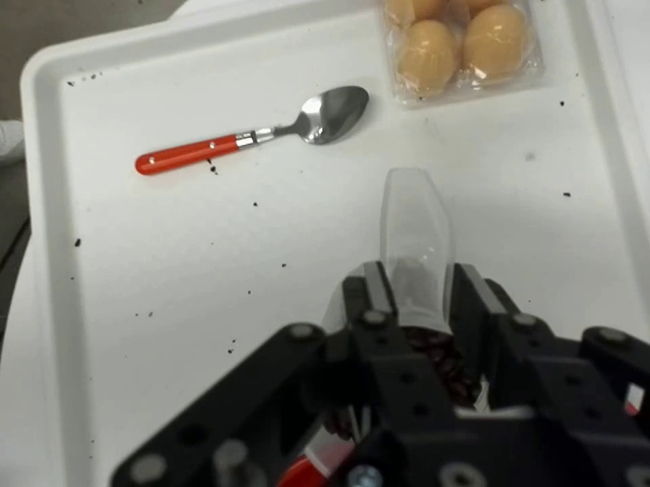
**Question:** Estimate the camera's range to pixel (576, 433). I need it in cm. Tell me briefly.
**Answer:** Roughly 8.4 cm from the viewpoint.

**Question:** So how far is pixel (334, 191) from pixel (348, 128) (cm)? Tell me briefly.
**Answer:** They're about 5.0 cm apart.

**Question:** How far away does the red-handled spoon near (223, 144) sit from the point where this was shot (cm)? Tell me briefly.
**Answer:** It's 38.8 cm away.

